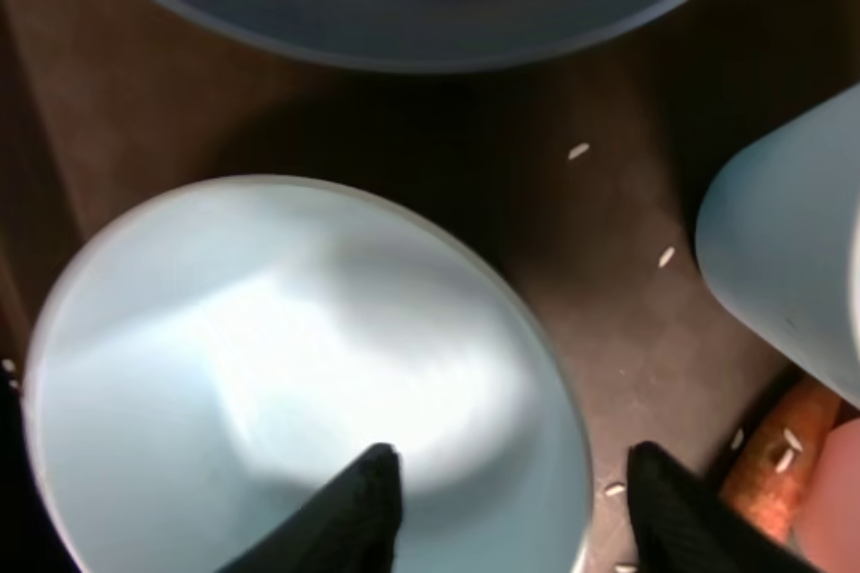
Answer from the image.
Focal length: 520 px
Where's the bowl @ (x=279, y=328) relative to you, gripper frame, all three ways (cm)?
6.2 cm to the left, 0.0 cm up, 5.1 cm forward
